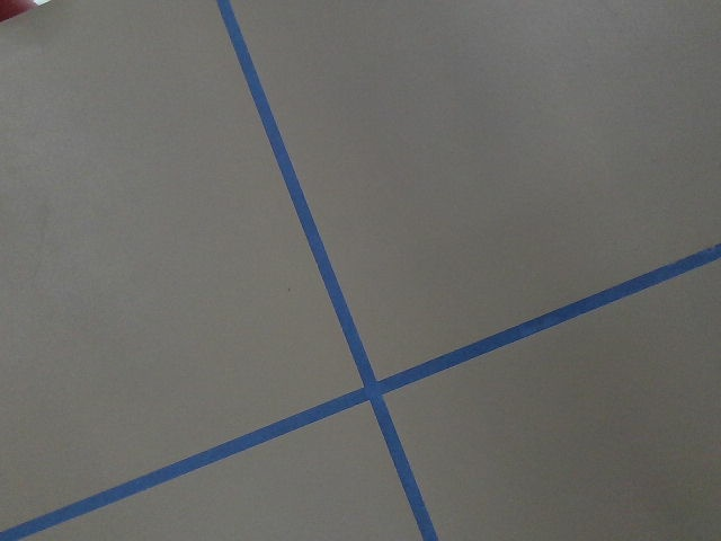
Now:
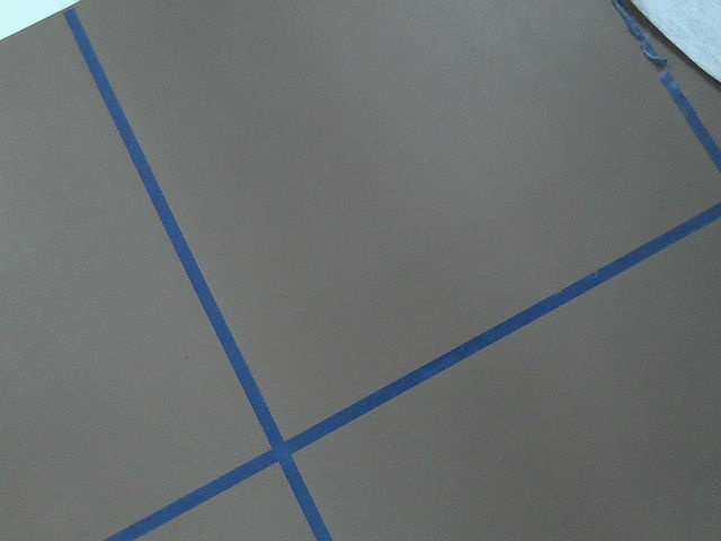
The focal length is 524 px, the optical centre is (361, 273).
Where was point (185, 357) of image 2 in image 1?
[286, 290]
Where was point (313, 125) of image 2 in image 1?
[433, 72]
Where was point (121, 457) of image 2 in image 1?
[217, 378]
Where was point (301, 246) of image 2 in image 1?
[410, 191]
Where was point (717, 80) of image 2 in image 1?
out of view
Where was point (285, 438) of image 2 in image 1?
[378, 379]
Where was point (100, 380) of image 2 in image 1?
[204, 303]
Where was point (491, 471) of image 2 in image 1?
[584, 436]
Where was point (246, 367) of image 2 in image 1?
[345, 306]
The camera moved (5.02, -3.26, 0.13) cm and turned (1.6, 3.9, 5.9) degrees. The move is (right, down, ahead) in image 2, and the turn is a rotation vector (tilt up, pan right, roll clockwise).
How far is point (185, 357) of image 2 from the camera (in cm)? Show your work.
Match in image 1: (286, 290)
Lens distortion: small
With the camera's turn undone = (286, 290) rotated by (-1.6, -3.9, -5.9) degrees = (252, 315)
Shift in x = 252 − 185 = 67 px
Pixels from centre = 252 − 361 = -109 px
Depth = (focal length × move right − pixels from centre × move ahead) ÷ shift = (524 × 5.02 − (-109) × 0.13) ÷ 67 = (2630.48 − (-14.17)) ÷ 67 = 2644.65 ÷ 67 = 39.5 cm
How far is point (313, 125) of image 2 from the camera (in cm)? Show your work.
Match in image 1: (433, 72)
Lens distortion: small
With the camera's turn undone = (433, 72) rotated by (-1.6, -3.9, -5.9) degrees = (377, 85)
Shift in x = 377 − 313 = 64 px
Pixels from centre = 377 − 361 = 16 px
Depth = (focal length × move right − pixels from centre × move ahead) ÷ shift = (524 × 5.02 − 16 × 0.13) ÷ 64 = (2630.48 − 2.08) ÷ 64 = 2628.4 ÷ 64 = 41.1 cm
